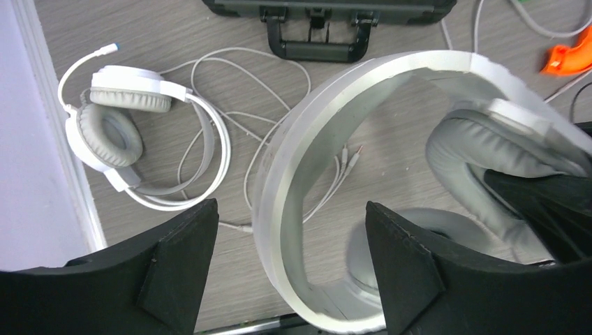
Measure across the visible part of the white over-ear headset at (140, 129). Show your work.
Physical size ≈ 17.0 cm
Edge pixels: (109, 181), (170, 82)
Size in pixels = √((170 − 109)² + (181 − 82)²) = 116 px
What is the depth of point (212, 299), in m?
0.488
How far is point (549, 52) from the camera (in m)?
0.396
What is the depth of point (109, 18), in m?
0.482
